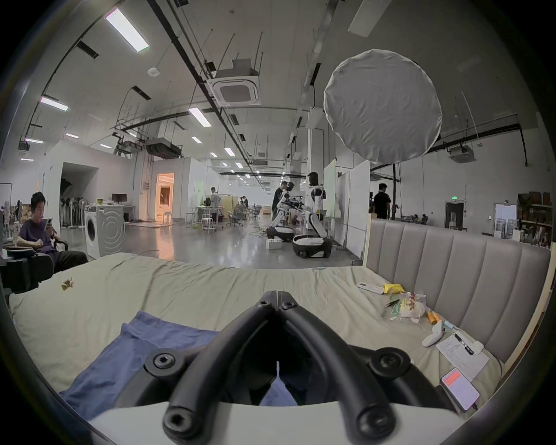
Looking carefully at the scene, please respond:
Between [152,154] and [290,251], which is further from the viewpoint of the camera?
[152,154]

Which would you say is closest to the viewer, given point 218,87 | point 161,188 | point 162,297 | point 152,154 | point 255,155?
point 162,297

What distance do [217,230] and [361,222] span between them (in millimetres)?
4566

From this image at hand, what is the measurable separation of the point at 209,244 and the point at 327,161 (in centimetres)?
512.5

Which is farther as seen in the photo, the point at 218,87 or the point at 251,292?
the point at 218,87

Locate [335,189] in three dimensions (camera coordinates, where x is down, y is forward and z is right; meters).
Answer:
(-0.818, 3.785, 1.381)

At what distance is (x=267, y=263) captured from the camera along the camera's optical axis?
2602 mm

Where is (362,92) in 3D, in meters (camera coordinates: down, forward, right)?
(-0.839, 0.750, 0.546)

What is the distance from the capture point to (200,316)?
0.48 metres

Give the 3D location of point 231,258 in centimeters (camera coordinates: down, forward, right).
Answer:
(63.2, 281.5, -82.6)

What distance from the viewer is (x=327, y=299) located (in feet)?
2.17

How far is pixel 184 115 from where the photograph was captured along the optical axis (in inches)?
152.80

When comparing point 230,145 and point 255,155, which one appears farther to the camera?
point 255,155

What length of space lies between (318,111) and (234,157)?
192.92 inches

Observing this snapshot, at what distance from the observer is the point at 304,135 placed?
6518 millimetres

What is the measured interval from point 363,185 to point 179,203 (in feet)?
22.67

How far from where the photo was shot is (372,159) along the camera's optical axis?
1055mm

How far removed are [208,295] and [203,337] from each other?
0.874 ft

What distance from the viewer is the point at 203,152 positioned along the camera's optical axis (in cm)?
707.8

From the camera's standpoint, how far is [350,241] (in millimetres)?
3231

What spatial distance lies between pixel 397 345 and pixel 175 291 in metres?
0.89

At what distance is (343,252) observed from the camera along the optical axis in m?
3.27

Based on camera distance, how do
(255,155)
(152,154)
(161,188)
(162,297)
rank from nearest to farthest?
1. (162,297)
2. (152,154)
3. (161,188)
4. (255,155)
